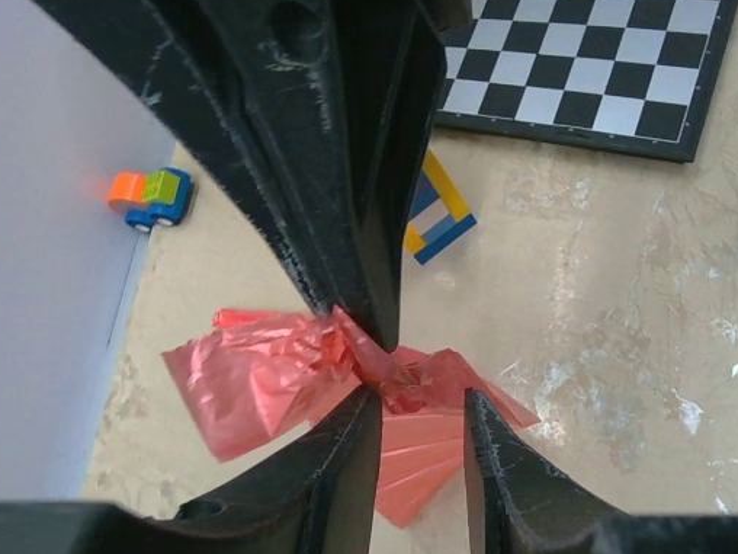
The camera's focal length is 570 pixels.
Query: How far does the red sack lie from the point of view of this shot (millimetres)? Just the number.
Result: 137
Query: Tell me which way, left or right, the TCP should go for the red sack.
Result: left
